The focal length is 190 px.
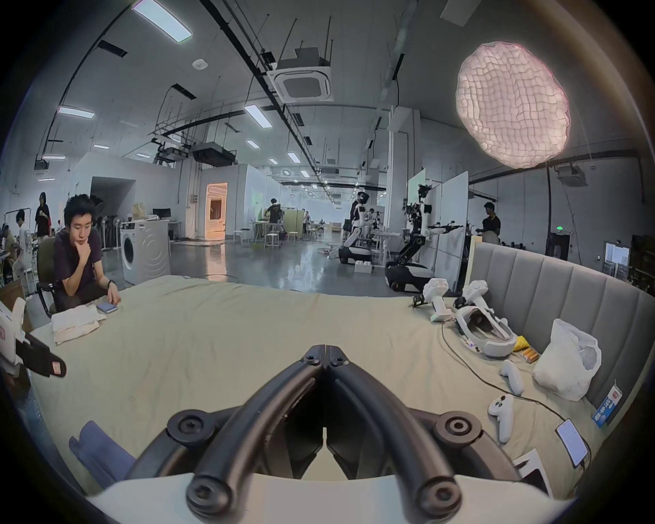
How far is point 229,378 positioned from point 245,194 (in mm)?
7064

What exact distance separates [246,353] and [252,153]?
7.972 metres

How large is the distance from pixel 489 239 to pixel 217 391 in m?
3.690

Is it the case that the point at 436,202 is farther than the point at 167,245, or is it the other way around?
the point at 436,202

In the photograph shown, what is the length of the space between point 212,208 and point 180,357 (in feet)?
25.574

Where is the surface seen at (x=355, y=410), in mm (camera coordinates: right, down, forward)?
(11, 57, 60)

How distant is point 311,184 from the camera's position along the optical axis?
22.400 feet

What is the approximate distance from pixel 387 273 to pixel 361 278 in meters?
0.599

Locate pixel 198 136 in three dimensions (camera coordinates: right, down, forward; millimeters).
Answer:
(-4710, -4548, 5015)

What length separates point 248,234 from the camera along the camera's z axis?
6.355 m

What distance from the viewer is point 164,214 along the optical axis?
16.694ft

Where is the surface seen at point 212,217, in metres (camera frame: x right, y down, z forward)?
(-4.526, -1.752, 6.589)

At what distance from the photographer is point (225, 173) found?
619.5 centimetres

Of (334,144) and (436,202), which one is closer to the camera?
(436,202)

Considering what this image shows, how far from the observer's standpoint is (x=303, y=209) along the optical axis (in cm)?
684.9

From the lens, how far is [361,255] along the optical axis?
390.2cm

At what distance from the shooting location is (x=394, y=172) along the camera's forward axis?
17.380 ft

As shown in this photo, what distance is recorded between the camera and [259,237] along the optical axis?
6627 mm

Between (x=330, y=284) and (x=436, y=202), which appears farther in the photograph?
(x=436, y=202)

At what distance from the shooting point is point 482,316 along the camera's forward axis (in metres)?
0.634

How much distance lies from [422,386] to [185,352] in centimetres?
64.7

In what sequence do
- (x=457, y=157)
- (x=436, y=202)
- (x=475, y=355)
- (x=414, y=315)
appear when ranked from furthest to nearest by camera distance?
(x=457, y=157) → (x=436, y=202) → (x=414, y=315) → (x=475, y=355)

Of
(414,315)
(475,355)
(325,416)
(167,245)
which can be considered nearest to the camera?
(325,416)
